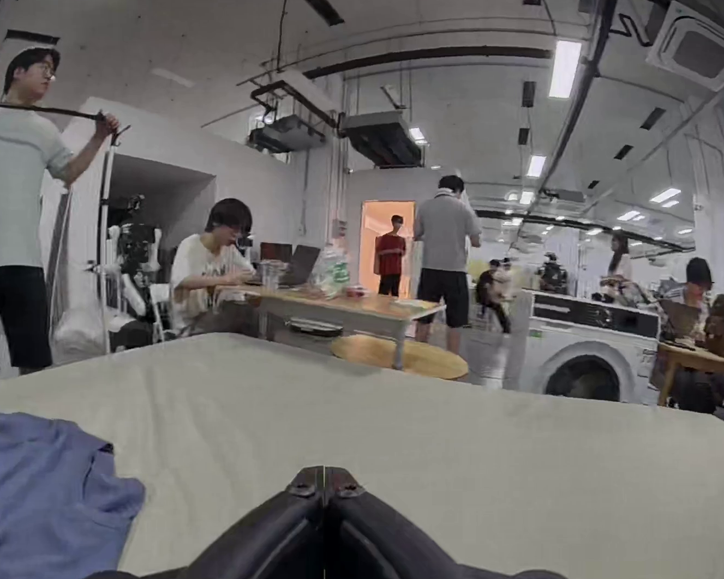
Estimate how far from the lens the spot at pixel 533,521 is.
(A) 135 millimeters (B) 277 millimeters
(B) 277 millimeters
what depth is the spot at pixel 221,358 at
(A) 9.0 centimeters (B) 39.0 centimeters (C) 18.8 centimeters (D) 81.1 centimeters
(D) 81.1 centimeters
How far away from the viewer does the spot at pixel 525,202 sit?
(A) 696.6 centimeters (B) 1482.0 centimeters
(A) 696.6 centimeters
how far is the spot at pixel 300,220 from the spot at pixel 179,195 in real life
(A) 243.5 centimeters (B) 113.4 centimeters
(A) 243.5 centimeters
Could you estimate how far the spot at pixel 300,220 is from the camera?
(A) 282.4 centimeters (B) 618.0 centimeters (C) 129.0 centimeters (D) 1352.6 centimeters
(B) 618.0 centimeters
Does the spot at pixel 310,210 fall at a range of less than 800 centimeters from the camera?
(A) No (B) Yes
(B) Yes
